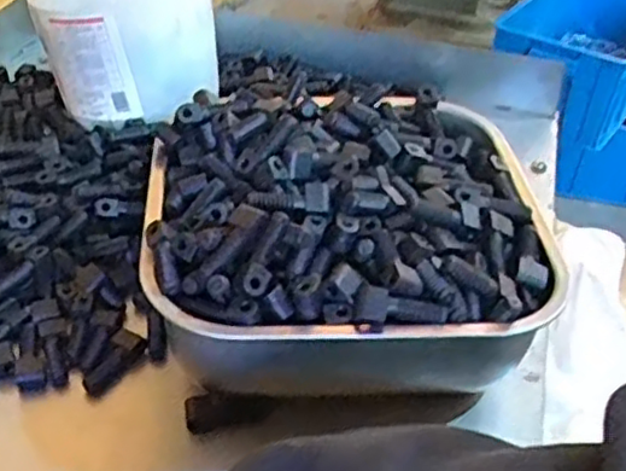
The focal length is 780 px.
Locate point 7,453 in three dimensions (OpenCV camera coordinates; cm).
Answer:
(-12.6, 9.0, 31.5)

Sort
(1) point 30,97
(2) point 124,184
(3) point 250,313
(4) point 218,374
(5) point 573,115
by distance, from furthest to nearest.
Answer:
(5) point 573,115, (1) point 30,97, (2) point 124,184, (4) point 218,374, (3) point 250,313

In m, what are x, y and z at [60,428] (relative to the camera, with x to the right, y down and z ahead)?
(-0.109, 0.083, 0.329)

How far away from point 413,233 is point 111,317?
14.8 cm

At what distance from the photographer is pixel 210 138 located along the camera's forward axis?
0.377 metres

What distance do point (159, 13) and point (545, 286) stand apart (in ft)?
0.851

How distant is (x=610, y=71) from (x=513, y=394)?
1468 millimetres

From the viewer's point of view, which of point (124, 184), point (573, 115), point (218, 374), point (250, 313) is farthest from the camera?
point (573, 115)

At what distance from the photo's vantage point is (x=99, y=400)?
1.130 feet

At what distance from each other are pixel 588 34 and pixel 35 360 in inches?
76.47

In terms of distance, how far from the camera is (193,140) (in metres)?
0.383

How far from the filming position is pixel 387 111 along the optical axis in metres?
0.419

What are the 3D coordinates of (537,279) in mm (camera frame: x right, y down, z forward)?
(92, 18, 326)

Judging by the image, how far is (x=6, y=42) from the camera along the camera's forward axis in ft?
1.824

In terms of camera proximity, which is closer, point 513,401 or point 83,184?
point 513,401

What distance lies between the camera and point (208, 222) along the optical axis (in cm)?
32.3

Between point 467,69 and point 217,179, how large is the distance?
0.894 ft

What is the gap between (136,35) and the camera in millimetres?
443

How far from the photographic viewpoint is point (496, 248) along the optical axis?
34.0 cm

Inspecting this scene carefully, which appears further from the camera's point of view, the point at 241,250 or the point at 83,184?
the point at 83,184

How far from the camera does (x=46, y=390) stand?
347 millimetres

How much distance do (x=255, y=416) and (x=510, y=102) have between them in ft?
1.064

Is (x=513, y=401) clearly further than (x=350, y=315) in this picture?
Yes
